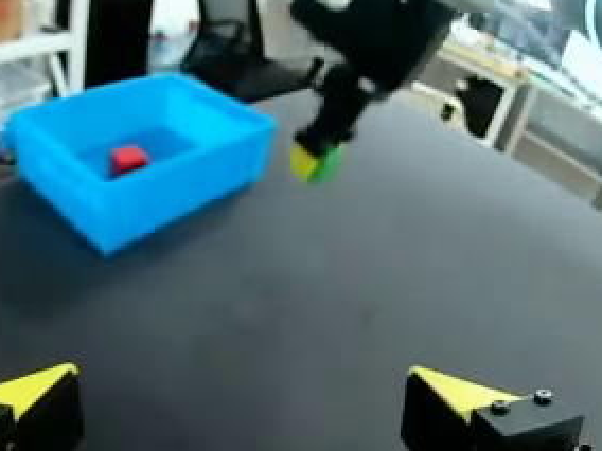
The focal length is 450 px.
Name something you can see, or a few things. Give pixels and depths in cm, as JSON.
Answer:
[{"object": "blue box", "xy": [111, 214], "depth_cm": 32.8}, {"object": "red cube", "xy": [128, 157], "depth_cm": 41.5}, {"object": "green cube", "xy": [312, 161], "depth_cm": 34.5}]

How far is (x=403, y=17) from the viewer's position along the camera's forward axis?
0.271 metres

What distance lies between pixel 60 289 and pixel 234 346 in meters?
0.139

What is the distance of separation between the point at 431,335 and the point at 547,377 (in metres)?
0.135

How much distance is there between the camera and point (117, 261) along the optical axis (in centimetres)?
34.4

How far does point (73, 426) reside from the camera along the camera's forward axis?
9.3 cm

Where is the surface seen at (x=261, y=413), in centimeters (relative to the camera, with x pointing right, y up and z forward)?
(-2.3, -12.3, 27.2)

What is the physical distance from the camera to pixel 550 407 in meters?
0.077

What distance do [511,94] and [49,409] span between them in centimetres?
257.3

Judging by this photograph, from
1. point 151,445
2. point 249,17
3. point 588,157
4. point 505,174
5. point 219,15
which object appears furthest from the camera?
point 588,157

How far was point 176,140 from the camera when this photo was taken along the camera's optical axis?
1.740ft

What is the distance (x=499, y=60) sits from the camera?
2423 millimetres

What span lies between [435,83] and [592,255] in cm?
271.7

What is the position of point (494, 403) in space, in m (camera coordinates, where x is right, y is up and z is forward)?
(0.041, -0.036, 0.081)

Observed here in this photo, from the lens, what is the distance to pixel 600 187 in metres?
2.533

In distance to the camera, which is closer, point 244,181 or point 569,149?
point 244,181

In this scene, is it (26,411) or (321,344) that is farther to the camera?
(321,344)

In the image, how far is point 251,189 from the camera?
49.1 cm
